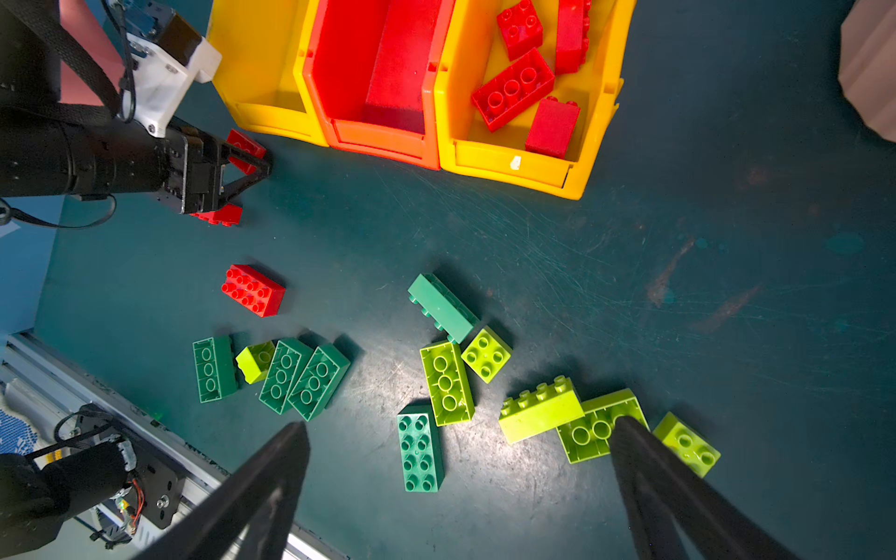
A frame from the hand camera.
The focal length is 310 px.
forward gap from the fingertips along the gripper's pointing direction to the small squarish red plastic brick seen at x=247, y=286 (mm): 233
sideways move to the small squarish red plastic brick seen at x=247, y=286 (mm): 221 left
